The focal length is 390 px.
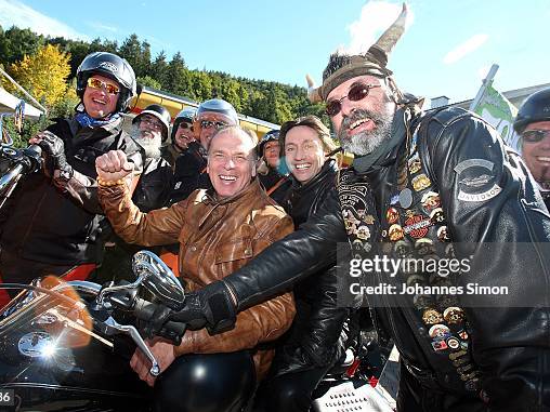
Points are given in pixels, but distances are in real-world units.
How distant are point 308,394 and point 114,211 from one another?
1497mm

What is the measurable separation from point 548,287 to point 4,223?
310 centimetres

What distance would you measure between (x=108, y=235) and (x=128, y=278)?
1.95 feet

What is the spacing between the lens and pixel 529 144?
288 centimetres

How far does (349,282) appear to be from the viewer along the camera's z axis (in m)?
2.06

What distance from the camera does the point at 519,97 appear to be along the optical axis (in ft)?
33.1

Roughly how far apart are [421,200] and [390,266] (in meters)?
0.29

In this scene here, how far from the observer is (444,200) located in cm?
127

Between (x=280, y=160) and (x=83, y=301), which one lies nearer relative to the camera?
(x=83, y=301)

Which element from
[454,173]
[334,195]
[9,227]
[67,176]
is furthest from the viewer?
[9,227]

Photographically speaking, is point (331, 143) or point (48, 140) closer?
point (48, 140)

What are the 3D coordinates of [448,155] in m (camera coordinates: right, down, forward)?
(0.57, -0.17, 1.28)

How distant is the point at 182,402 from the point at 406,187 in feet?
3.70

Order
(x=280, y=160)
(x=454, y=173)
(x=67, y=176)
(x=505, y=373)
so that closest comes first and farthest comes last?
1. (x=505, y=373)
2. (x=454, y=173)
3. (x=67, y=176)
4. (x=280, y=160)

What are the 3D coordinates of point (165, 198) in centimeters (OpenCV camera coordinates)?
(-103, -7, 369)

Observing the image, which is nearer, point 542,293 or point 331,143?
point 542,293

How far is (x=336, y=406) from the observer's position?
7.23 ft

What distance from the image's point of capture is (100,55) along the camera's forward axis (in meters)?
3.35

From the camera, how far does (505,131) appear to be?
19.2ft

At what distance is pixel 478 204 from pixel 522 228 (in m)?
0.13

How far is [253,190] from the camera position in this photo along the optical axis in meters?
2.04

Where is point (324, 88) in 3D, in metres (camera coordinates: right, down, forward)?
(0.24, -0.57, 1.90)

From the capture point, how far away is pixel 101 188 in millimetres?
2201
